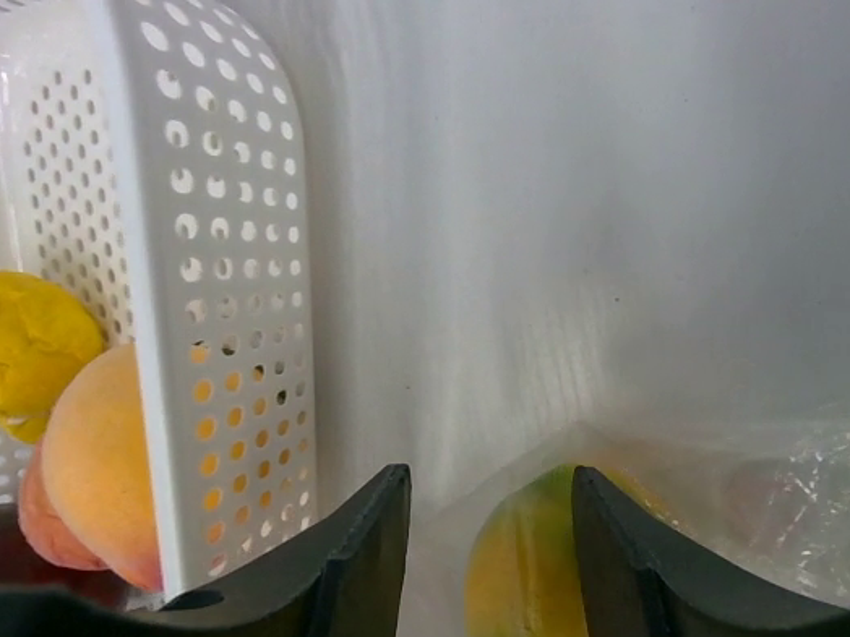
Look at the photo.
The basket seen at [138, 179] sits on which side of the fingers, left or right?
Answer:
left
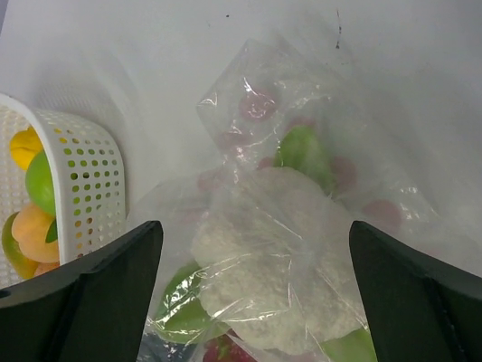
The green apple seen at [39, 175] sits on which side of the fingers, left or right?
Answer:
left
